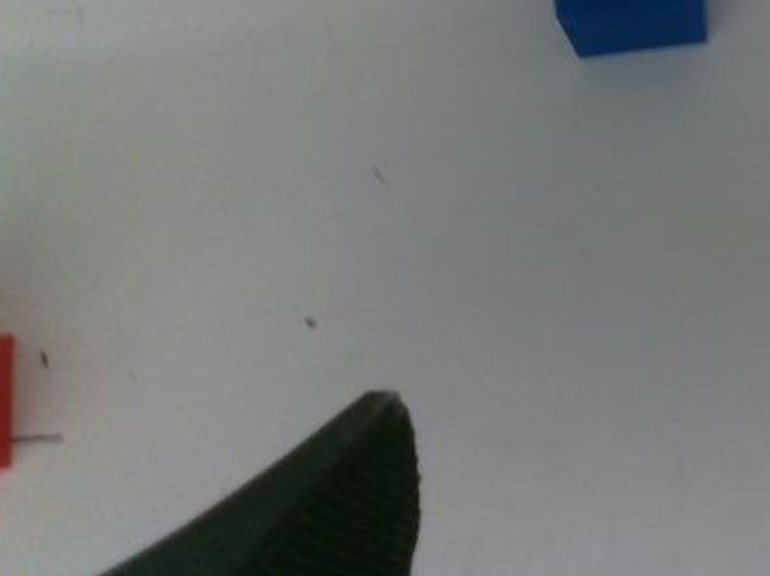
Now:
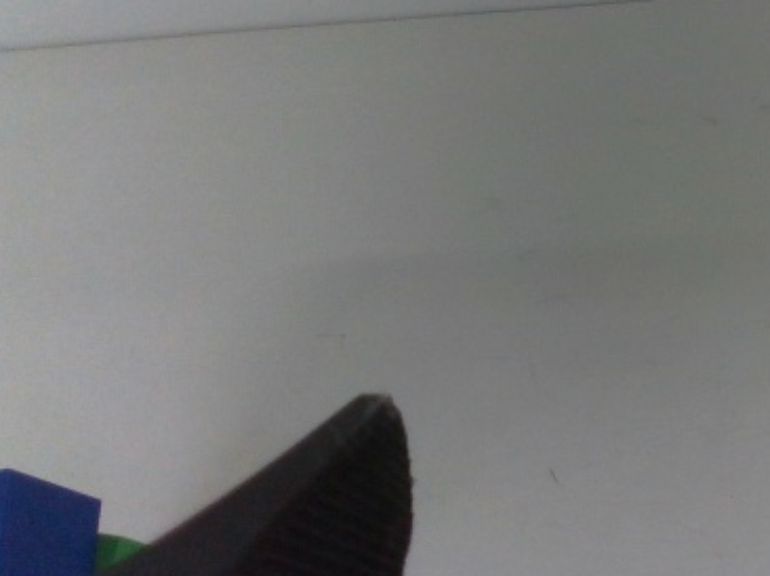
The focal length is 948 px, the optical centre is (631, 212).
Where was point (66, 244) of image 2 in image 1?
out of view
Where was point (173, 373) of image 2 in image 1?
out of view
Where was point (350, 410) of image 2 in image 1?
on the gripper
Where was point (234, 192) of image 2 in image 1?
out of view
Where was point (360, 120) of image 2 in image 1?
out of view
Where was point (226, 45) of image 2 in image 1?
out of view
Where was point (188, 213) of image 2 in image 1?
out of view
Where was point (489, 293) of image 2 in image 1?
out of view
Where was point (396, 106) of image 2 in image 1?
out of view
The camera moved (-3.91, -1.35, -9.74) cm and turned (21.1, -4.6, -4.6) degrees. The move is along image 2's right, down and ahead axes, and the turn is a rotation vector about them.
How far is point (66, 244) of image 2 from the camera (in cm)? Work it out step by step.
Same point in image 1: out of view, so can't triangulate
Depth ≈ 55.1 cm
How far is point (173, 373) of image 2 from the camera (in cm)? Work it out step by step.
Same point in image 1: out of view, so can't triangulate
Depth ≈ 50.0 cm
